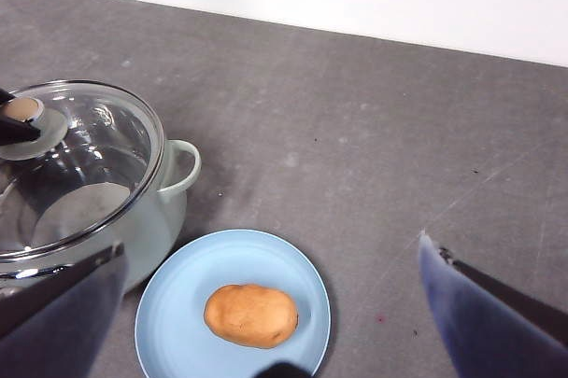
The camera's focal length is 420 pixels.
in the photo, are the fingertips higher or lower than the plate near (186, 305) higher
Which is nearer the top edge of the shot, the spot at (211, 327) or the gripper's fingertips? the gripper's fingertips
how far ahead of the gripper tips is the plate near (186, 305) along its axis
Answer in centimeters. 26.4 centimeters
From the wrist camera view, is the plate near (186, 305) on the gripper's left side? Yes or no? yes
